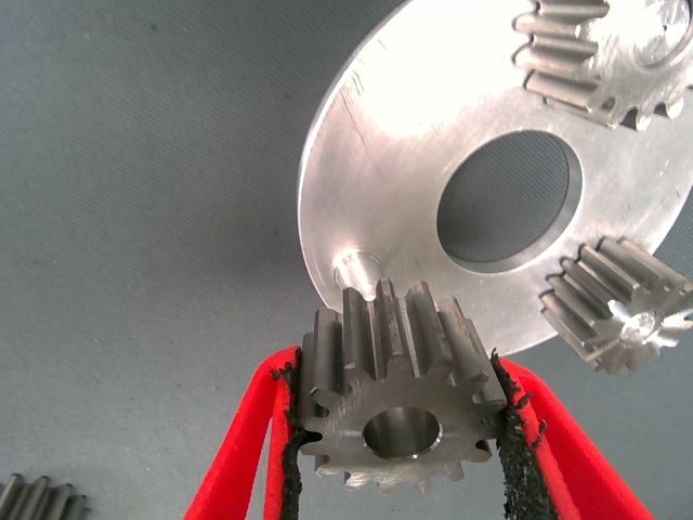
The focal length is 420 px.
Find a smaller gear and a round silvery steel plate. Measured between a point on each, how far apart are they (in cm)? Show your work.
Smaller gear: at (619, 303), depth ≈ 13.7 cm
Round silvery steel plate: at (429, 91), depth ≈ 11.7 cm
Difference across the image ≈ 9.0 cm
Depth difference = 13.7 - 11.7 = 2.0 cm
Total distance = sqrt(difference across the image^2 + depth difference^2) = sqrt(9.0^2 + 2.0^2) = 9.2 cm
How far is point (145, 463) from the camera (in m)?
0.185
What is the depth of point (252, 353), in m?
0.164
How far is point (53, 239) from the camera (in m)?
0.126
